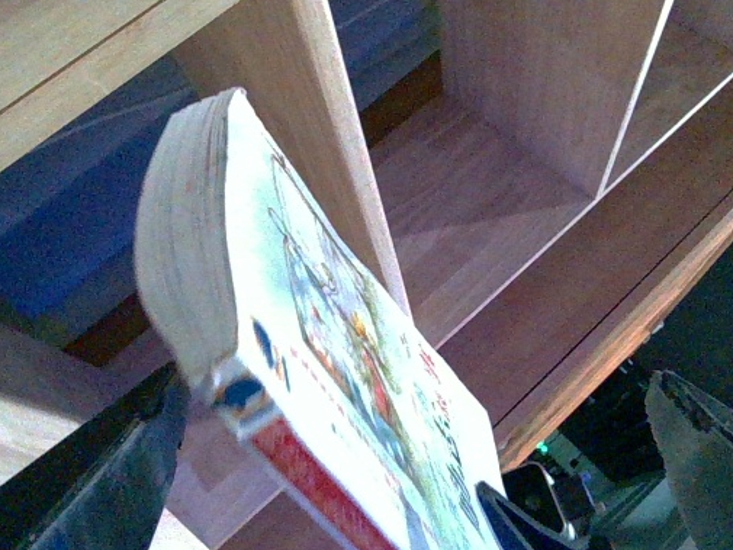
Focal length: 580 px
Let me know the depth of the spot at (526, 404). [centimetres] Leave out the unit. 83.5
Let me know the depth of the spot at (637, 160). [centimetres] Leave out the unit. 77.6
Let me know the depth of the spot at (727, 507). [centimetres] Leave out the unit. 8.4
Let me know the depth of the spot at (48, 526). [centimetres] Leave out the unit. 6.4
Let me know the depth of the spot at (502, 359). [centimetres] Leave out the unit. 85.9
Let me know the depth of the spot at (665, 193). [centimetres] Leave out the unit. 90.3
